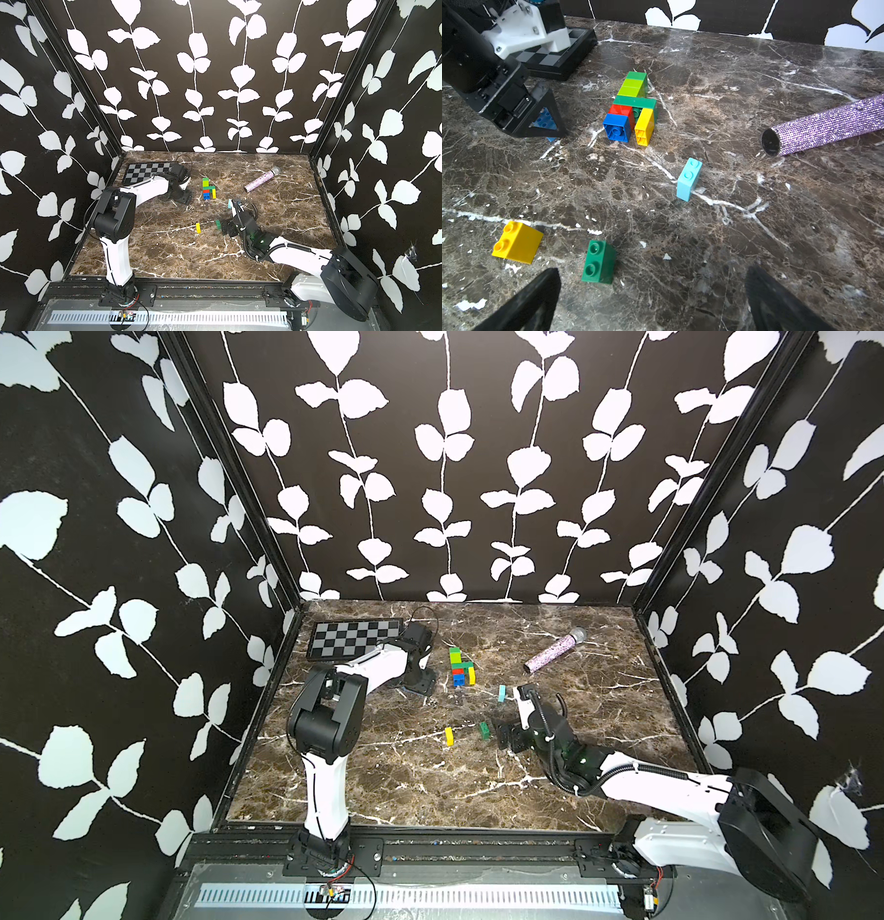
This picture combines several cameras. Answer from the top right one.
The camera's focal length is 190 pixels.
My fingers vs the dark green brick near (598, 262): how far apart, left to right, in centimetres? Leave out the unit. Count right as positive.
-4.5
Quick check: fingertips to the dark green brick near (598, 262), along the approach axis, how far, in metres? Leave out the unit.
0.048
